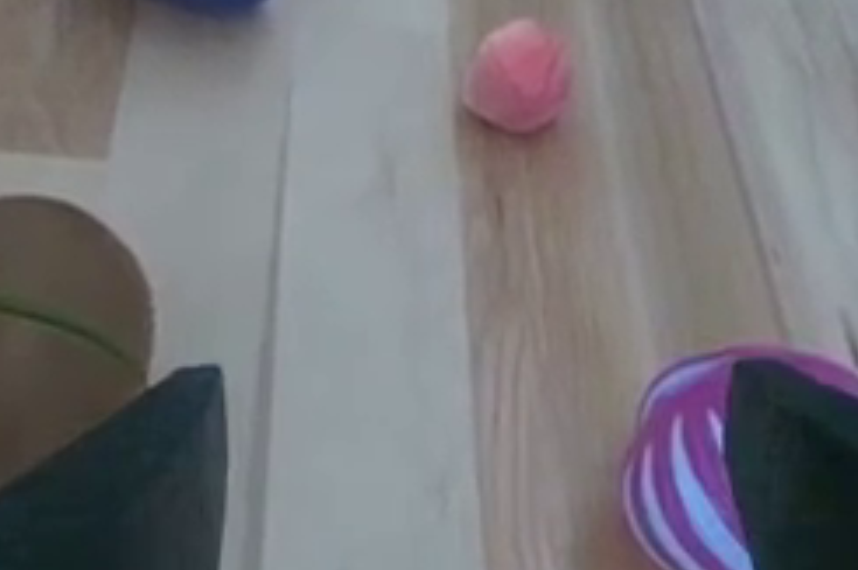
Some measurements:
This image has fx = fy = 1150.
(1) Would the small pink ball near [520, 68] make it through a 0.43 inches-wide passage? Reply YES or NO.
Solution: NO
